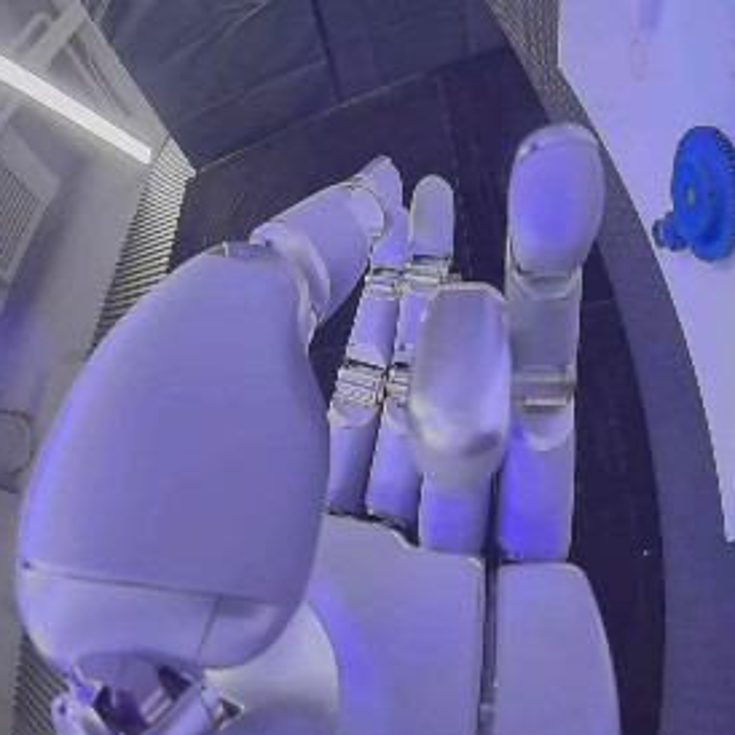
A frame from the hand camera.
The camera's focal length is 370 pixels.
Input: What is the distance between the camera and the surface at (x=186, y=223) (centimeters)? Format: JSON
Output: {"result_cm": 122.2}
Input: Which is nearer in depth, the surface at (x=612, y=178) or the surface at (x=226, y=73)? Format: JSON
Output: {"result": "surface at (x=612, y=178)"}
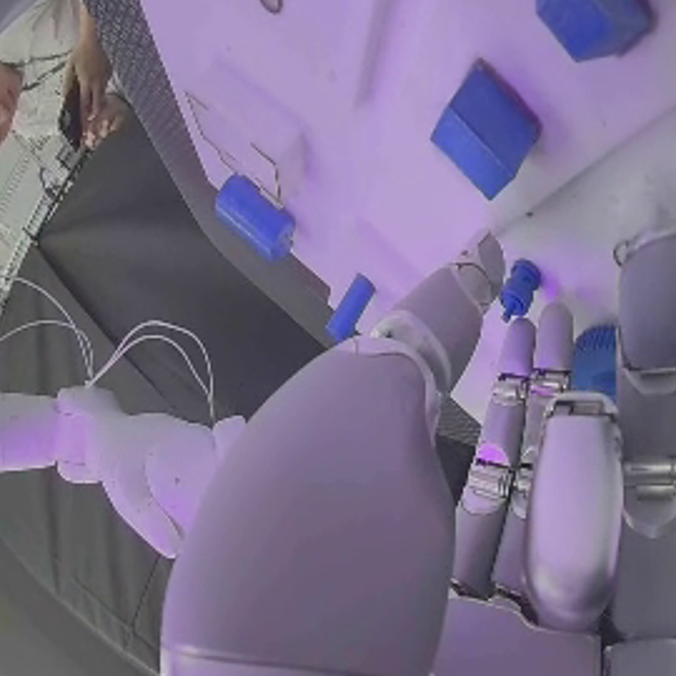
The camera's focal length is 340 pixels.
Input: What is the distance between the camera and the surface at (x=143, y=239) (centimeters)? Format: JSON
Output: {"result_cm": 118.9}
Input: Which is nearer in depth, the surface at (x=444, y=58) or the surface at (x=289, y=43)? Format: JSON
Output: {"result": "surface at (x=444, y=58)"}
